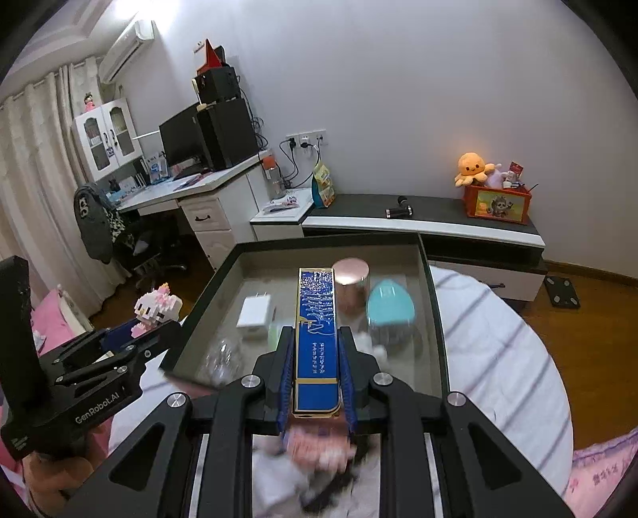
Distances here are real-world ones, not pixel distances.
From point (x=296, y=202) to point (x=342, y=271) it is 1036 mm.
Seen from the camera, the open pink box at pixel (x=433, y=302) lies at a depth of 218 mm.
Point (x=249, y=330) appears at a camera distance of 287 mm.
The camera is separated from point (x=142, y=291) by 1757 mm.
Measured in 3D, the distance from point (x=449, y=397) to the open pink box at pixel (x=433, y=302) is 173 mm.
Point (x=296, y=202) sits 1240 mm from the camera.
